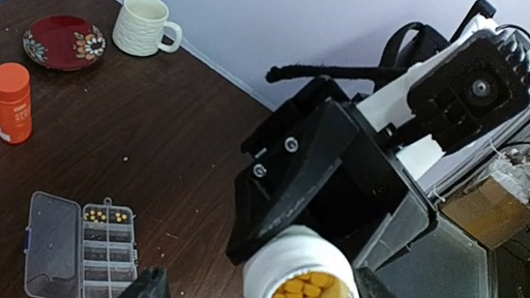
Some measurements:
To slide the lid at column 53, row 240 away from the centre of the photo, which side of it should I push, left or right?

right

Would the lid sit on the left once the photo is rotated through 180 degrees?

no

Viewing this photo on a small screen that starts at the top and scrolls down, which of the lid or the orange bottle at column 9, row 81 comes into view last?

the lid

